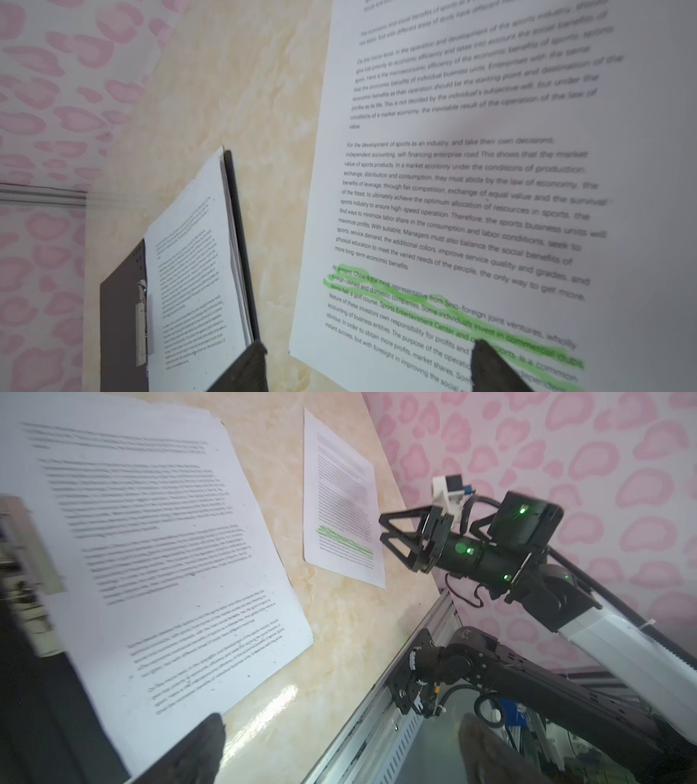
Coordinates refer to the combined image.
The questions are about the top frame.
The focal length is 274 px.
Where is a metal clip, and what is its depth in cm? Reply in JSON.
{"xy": [142, 324], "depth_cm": 34.4}
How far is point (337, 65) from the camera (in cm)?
21.2
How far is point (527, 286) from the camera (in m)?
0.13
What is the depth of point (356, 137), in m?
0.19
